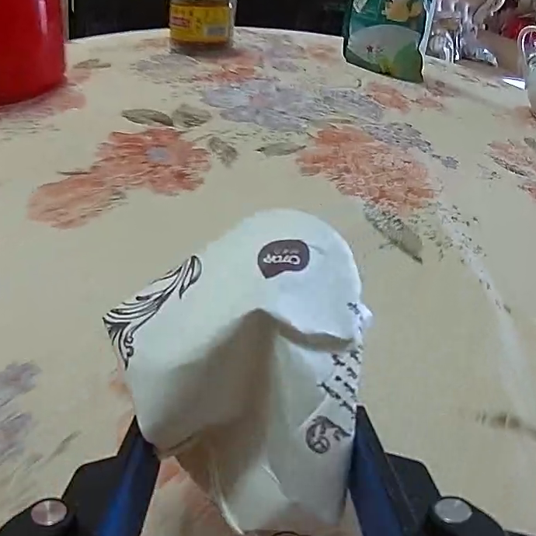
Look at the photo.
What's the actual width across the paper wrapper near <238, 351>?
54 millimeters.
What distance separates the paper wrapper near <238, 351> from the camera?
104 millimeters.
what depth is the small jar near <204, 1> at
525 millimeters.
